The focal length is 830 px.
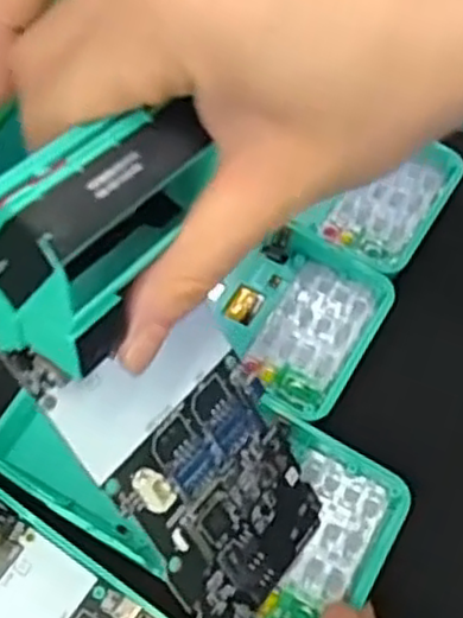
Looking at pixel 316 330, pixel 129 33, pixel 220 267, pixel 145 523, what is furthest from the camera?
pixel 316 330

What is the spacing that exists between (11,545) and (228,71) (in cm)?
19.9

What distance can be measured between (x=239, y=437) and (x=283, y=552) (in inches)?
1.79

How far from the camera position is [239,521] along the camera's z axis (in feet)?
0.92

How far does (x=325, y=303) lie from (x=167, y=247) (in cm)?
14.5

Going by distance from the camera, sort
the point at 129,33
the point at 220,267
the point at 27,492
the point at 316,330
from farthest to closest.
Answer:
1. the point at 316,330
2. the point at 27,492
3. the point at 220,267
4. the point at 129,33

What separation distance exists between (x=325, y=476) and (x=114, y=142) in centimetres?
17.1

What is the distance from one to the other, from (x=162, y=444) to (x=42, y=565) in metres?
0.08

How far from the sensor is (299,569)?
30.1 cm

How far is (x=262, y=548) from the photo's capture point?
0.935 feet

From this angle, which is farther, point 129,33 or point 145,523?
point 145,523

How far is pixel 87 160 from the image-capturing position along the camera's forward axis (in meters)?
0.19

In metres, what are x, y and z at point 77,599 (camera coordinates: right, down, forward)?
(-0.055, 0.103, 0.293)

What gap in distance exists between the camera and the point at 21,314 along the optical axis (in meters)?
0.21

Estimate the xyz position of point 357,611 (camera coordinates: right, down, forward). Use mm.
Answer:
(43, 103, 282)

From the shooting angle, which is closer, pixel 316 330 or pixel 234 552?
pixel 234 552

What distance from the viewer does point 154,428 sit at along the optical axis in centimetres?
25.9

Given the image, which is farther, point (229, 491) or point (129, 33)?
point (229, 491)

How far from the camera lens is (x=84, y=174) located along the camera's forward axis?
0.19 metres

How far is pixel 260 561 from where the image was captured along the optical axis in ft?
0.93

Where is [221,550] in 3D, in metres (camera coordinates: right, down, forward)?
(-0.003, 0.080, 0.273)

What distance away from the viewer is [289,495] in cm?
29.7
